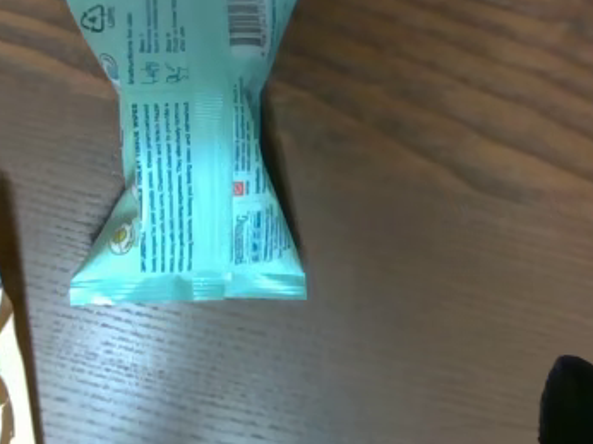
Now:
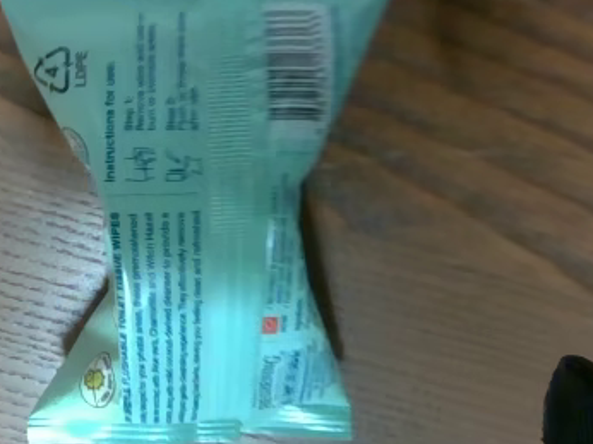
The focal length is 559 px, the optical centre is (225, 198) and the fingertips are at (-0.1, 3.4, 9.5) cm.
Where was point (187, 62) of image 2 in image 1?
[177, 11]
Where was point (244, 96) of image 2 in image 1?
[214, 30]
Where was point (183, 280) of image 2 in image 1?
[179, 149]
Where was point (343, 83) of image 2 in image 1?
[277, 24]
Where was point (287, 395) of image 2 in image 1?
[254, 251]
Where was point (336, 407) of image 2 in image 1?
[295, 276]
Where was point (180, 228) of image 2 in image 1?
[176, 113]
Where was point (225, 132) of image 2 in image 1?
[202, 52]
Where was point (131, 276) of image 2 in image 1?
[145, 146]
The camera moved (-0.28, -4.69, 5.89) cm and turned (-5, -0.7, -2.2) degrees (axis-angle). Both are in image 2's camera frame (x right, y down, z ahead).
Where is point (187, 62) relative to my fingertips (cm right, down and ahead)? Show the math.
Same point in image 1: (177, 11)
Lens distortion: small
With the camera's turn undone = (177, 11) rotated by (5, 0.7, 2.2) degrees = (191, -46)
Shift in y = -46 - 62 = -108 px
Pixels from centre = -46 - 198 = -244 px
Depth = (focal length * move down - pixels from centre * move ahead) / shift = (559 * (-4.69) - (-244) * 5.89) / (-108) = (-2621.71 - (-1437.16)) / (-108) = -1184.55 / (-108) = 11.0 cm
Right of the camera = (x - centre x) * depth / focal length = (187 - 225) * 11.0 / 559 = -0.7 cm
Down from the camera = (y - centre y) * depth / focal length = (62 - 198) * 11.0 / 559 = -2.7 cm
From the fingertips = (right, down, depth) - fingertips = (-0.7, -2.7, 11.0) - (-0.1, 3.4, 9.5) = (-0.6, -6.1, 1.5) cm
Between the fingers? no
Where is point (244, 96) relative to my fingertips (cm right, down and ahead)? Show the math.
Same point in image 1: (214, 30)
Lens distortion: small
With the camera's turn undone = (214, 30) rotated by (5, 0.7, 2.2) degrees = (228, -25)
Shift in y = -25 - 96 = -121 px
Pixels from centre = -25 - 198 = -223 px
Depth = (focal length * move down - pixels from centre * move ahead) / shift = (559 * (-4.69) - (-223) * 5.89) / (-121) = (-2621.71 - (-1313.47)) / (-121) = -1308.24 / (-121) = 10.8 cm
Right of the camera = (x - centre x) * depth / focal length = (244 - 225) * 10.8 / 559 = 0.4 cm
Down from the camera = (y - centre y) * depth / focal length = (96 - 198) * 10.8 / 559 = -2.0 cm
From the fingertips = (right, down, depth) - fingertips = (0.4, -2.0, 10.8) - (-0.1, 3.4, 9.5) = (0.5, -5.4, 1.3) cm
Between the fingers? no
